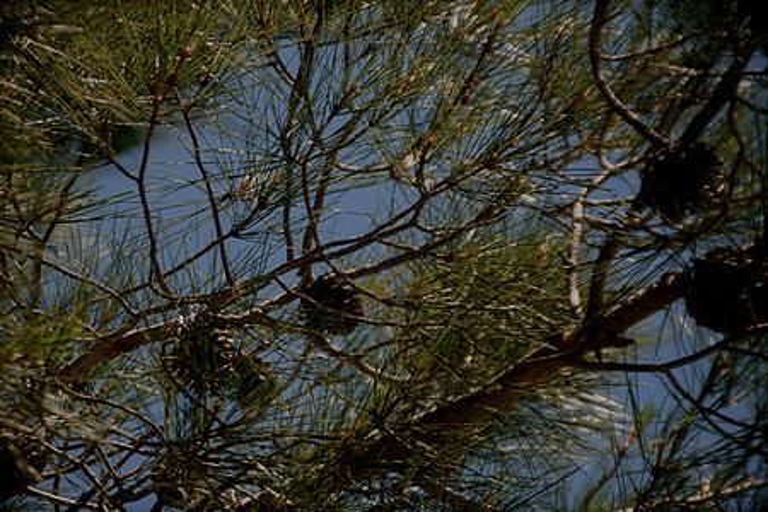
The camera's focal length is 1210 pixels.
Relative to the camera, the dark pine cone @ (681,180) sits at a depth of 95.8cm.
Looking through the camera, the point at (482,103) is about 111.6cm away.
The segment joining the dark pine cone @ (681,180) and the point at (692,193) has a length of 1.6cm.
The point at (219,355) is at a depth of 111.9cm.
